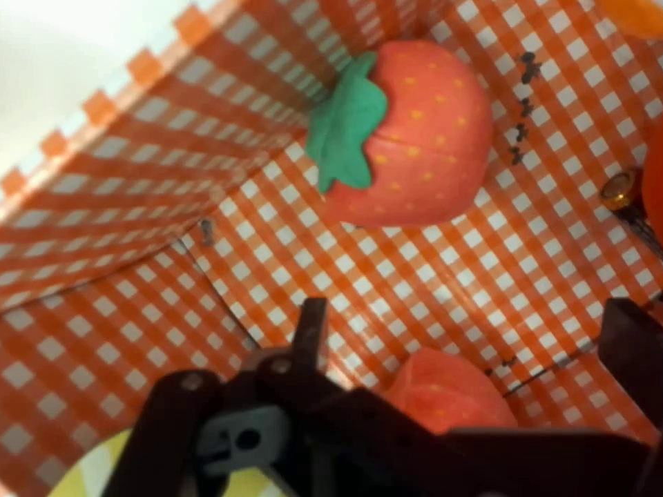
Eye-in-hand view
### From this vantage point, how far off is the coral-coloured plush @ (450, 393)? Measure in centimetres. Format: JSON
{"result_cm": 15.3}

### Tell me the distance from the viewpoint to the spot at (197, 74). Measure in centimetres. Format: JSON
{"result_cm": 9.2}

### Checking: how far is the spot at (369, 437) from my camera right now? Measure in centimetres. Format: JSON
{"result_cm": 8.6}

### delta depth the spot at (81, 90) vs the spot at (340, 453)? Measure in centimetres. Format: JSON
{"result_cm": 9.6}

